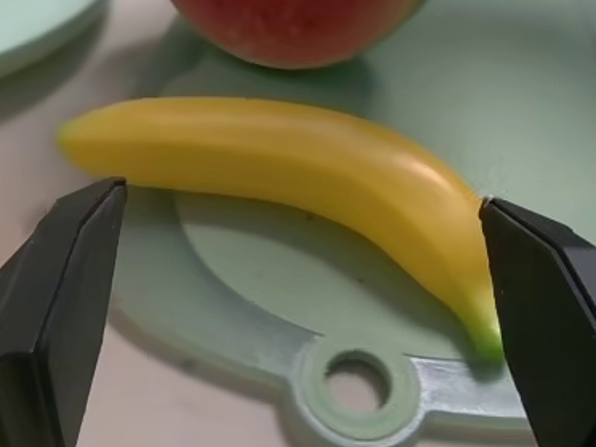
Question: How far does the surface at 366,37 sit from the surface at 492,353?
Answer: Roughly 13.8cm

Question: Would you say the surface at 492,353 lies more than 30cm from where the camera is?
Answer: No

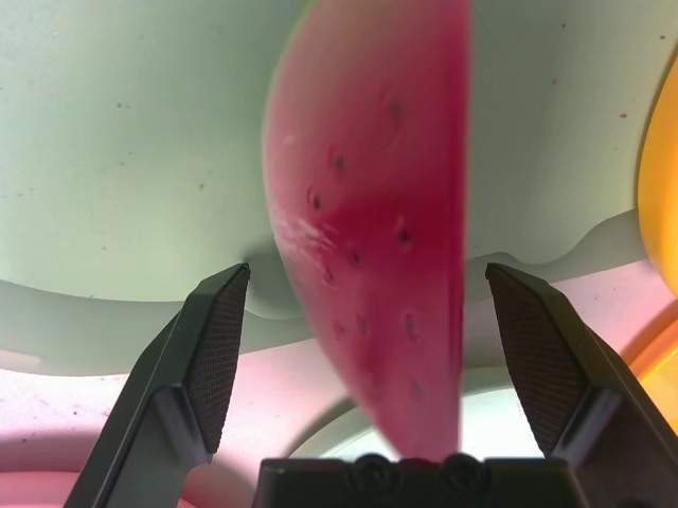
Question: How far does the watermelon wedge near 371,243 sit from the surface at 439,474?
Answer: Roughly 6.8cm

Question: Would you say the watermelon wedge near 371,243 lies more than 6cm from where the camera is?
Answer: Yes

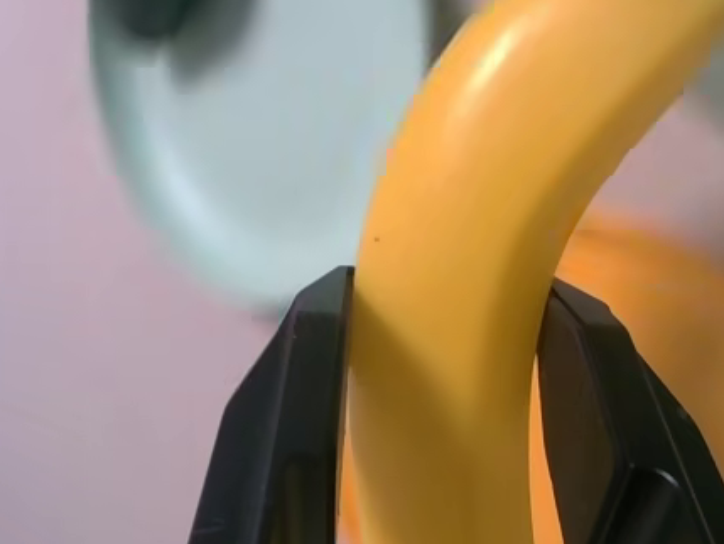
Question: How far does the surface at 203,338 sit from the banana near 488,240?
Answer: Roughly 25.6cm

Question: Would you say the surface at 444,218 lies more than 5cm from where the camera is?
Answer: Yes

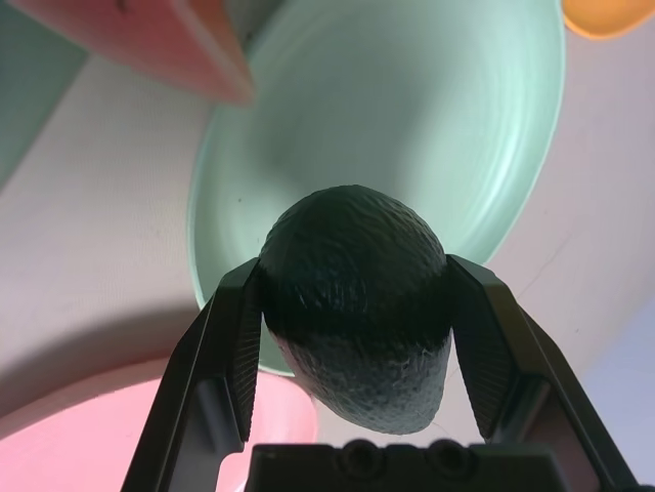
Question: How far does the dark green oval toy avocado near 356,304 sit from the surface at 416,247?
Answer: Roughly 2.2cm

Question: Would you say the dark green oval toy avocado near 356,304 lies more than 5.3cm from where the camera is?
Answer: Yes

